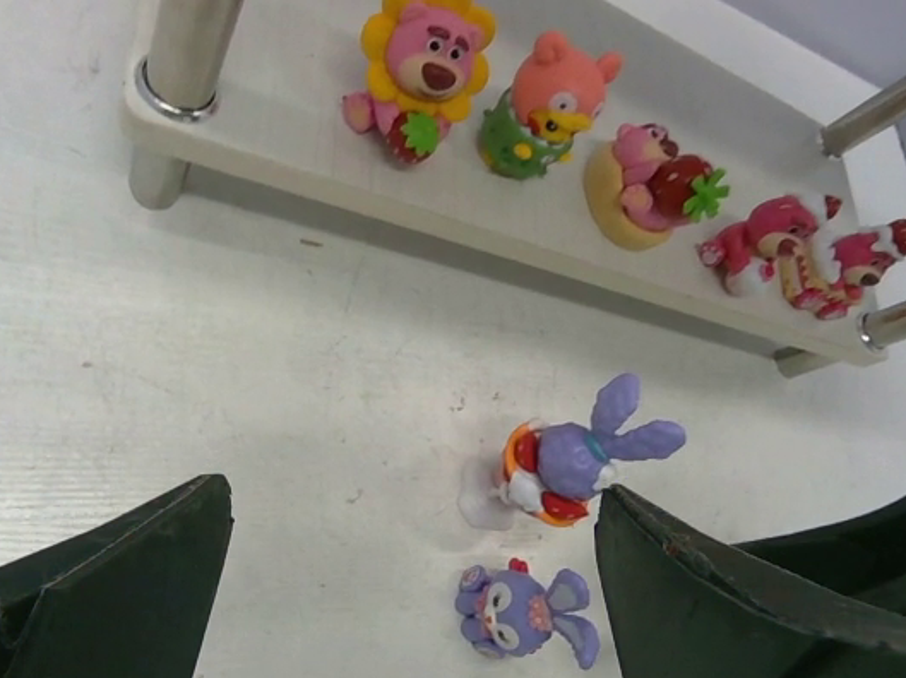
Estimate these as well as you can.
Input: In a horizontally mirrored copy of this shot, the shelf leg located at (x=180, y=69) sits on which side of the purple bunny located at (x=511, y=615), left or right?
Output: right
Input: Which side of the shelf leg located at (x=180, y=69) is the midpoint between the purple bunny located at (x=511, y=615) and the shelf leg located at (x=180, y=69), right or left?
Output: right
